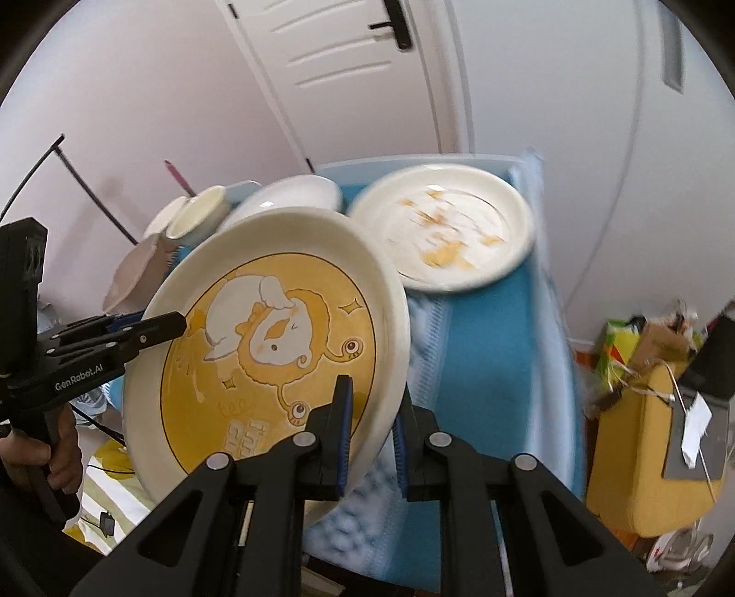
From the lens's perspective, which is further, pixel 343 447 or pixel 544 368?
pixel 544 368

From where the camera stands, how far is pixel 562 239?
1.569 ft

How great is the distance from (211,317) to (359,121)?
4.414 ft

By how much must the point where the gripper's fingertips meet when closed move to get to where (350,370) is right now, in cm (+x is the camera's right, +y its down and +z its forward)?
(-0.8, -0.9, 0.4)

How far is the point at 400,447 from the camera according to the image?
3.07 inches

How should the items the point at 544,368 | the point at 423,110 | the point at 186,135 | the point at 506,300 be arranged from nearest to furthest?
the point at 544,368 → the point at 506,300 → the point at 186,135 → the point at 423,110

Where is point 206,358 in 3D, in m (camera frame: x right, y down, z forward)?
(-0.106, 0.030, 0.164)

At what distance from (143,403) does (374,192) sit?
0.300 metres

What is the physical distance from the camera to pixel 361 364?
131 millimetres

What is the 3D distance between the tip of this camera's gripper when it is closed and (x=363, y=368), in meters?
0.011

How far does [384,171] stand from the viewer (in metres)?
0.318

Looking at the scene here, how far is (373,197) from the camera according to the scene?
0.977 feet

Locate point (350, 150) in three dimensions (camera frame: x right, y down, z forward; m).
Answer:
(-0.080, -0.859, 1.316)

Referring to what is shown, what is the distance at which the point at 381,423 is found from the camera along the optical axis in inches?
3.78

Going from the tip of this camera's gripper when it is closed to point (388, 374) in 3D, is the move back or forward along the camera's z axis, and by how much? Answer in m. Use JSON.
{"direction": "back", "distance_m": 0.027}

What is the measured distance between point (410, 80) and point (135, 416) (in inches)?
52.33

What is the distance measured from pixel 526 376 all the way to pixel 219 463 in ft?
0.657

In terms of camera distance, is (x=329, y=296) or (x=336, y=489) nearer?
(x=336, y=489)

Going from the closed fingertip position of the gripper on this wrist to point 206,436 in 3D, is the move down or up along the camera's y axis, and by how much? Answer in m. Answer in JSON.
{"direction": "down", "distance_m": 0.040}

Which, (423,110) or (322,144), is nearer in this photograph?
(423,110)

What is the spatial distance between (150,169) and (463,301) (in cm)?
114.9

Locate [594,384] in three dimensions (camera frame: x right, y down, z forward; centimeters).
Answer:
(71.9, 22.5, 65.0)

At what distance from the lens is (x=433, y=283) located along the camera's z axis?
0.770 feet

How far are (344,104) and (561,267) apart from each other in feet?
3.851

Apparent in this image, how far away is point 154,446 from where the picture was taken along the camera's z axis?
0.450 feet

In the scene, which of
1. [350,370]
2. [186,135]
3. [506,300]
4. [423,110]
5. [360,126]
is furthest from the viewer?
[360,126]

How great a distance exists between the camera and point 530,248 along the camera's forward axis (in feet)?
0.674
